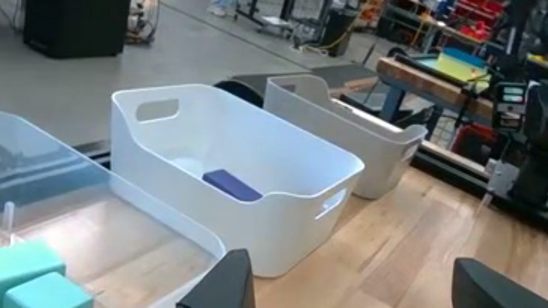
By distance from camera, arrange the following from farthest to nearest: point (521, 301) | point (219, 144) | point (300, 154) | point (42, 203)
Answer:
1. point (219, 144)
2. point (300, 154)
3. point (42, 203)
4. point (521, 301)

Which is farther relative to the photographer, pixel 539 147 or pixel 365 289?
pixel 539 147

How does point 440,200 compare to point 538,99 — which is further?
point 440,200

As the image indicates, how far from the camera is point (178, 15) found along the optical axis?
533.9 centimetres

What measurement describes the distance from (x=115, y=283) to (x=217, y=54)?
4.024m

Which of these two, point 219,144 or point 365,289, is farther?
point 219,144

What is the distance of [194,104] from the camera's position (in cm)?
51.3

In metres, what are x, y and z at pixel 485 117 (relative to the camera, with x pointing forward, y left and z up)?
(1.640, -0.741, 0.130)

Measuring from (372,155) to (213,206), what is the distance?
237mm

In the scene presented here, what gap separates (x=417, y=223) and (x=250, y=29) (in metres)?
4.263

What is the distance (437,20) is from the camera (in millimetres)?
3838

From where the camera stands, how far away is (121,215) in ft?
1.354

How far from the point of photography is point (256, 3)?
4.585 metres

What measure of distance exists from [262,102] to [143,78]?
297.2 cm

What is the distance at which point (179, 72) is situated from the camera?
372.8cm

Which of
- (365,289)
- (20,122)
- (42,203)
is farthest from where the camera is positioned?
(365,289)

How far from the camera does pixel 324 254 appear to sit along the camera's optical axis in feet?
1.432

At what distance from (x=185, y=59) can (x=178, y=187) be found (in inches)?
145.31

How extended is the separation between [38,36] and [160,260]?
133.33 inches

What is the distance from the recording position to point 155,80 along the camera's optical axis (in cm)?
351.1

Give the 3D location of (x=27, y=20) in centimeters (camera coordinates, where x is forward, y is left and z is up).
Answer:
(337.7, 150.5, 81.9)

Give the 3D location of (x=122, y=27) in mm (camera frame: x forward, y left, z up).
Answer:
(3604, 1007, 849)

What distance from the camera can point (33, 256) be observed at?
0.289 m
